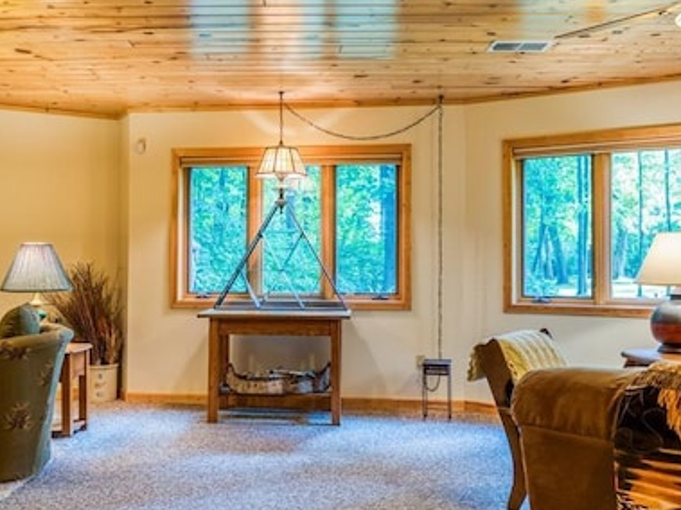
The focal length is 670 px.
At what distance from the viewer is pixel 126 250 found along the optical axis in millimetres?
5437

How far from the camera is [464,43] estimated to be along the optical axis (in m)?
3.96

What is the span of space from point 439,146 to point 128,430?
3115 millimetres

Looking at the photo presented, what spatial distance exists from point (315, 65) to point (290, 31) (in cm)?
66

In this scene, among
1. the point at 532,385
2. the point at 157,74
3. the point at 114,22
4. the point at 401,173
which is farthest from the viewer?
the point at 401,173

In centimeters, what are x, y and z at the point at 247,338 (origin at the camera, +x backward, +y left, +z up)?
(-534, 76, -67)

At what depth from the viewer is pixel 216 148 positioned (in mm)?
5368

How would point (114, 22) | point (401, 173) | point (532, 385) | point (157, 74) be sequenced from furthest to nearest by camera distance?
point (401, 173)
point (157, 74)
point (114, 22)
point (532, 385)

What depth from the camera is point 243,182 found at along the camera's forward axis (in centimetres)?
542

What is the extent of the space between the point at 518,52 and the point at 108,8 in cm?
239

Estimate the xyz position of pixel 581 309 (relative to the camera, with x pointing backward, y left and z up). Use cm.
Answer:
(-495, -171, -39)

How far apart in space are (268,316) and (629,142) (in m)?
2.79

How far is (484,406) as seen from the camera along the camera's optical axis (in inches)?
203

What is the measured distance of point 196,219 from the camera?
544 cm

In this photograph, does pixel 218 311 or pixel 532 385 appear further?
pixel 218 311

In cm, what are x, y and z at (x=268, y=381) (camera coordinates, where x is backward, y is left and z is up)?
(-487, 53, -93)

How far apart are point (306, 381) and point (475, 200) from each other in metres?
1.90

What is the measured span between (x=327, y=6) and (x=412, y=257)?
243 cm

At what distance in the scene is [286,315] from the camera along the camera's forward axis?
4642mm

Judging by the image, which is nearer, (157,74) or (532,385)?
(532,385)

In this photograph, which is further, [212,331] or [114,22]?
[212,331]

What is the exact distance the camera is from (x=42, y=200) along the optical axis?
538 cm

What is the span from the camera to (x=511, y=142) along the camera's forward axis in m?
5.15
